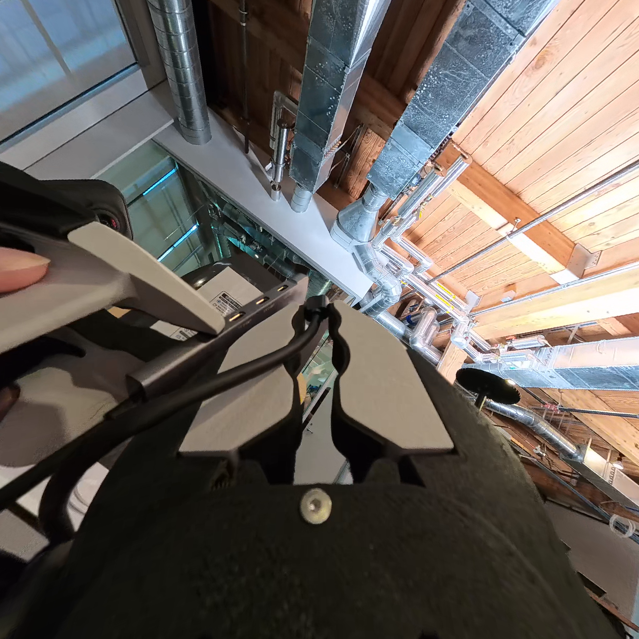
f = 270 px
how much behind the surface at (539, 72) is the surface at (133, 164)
1.32 meters
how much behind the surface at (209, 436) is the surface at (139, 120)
2.74 meters
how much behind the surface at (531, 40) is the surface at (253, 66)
1.17 meters
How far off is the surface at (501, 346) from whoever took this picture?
2.94 meters
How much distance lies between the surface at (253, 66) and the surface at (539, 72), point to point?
2.56 meters
